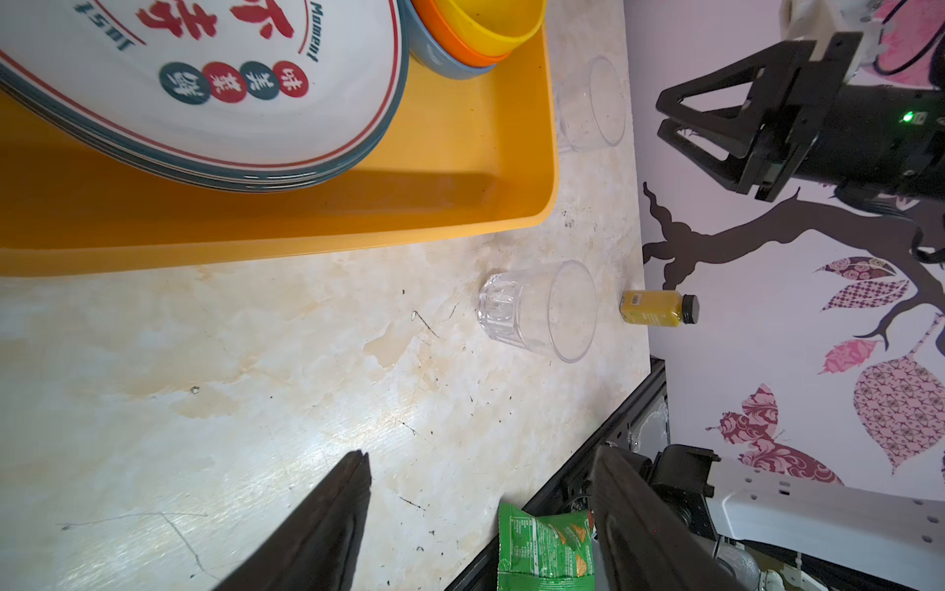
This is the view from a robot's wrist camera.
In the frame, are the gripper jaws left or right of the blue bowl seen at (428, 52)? right
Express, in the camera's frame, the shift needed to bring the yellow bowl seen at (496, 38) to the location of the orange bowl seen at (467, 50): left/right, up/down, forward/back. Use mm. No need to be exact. left: 21, then down: 1, then forward: 11
